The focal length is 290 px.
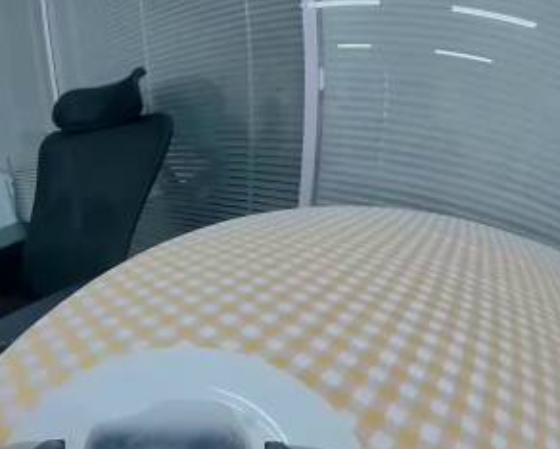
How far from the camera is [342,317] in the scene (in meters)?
0.219

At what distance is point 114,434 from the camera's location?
64 mm

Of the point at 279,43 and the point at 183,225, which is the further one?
the point at 183,225

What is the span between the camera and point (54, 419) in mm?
84

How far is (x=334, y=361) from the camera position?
169 millimetres

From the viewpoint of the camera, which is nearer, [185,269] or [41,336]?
[41,336]

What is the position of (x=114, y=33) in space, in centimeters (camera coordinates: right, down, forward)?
(-51.0, -72.3, 89.0)

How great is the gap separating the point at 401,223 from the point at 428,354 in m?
0.340

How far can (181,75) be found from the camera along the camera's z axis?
0.870 metres

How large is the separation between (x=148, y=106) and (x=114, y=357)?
3.271 ft

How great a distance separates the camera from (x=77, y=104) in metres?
0.725

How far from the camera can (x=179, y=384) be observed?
0.124 meters

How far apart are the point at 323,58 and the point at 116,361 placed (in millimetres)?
800

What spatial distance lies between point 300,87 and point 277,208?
327 mm

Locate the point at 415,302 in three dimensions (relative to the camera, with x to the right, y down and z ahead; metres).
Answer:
(0.119, 0.061, 0.258)

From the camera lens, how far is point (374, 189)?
0.778 metres

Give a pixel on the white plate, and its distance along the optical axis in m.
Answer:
(114, 384), 0.114 m

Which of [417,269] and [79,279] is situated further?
[79,279]
